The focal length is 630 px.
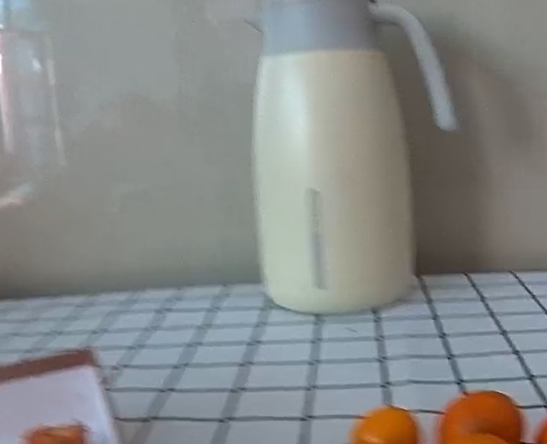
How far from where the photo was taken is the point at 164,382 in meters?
0.404

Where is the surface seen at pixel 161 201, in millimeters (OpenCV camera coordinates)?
(-116, -24, 652)

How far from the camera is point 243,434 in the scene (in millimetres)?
329

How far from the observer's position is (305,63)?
0.485 m

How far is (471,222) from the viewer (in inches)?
24.24

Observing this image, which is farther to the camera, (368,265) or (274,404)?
(368,265)

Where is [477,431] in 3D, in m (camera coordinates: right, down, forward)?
(0.090, 0.089, 0.252)

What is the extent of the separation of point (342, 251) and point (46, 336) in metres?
0.266

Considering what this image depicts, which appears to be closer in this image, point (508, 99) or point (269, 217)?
point (269, 217)

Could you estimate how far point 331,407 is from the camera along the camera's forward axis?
1.154 feet

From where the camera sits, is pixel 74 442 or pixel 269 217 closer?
pixel 74 442

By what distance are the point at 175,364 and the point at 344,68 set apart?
0.260 meters

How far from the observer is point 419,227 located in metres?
0.623

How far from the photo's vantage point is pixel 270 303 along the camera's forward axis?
0.550 m

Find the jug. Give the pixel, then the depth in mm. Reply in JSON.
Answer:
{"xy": [331, 171], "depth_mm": 486}

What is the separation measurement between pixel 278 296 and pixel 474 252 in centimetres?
22.4

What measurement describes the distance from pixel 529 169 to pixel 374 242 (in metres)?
0.219

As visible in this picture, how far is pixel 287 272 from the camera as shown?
0.511m
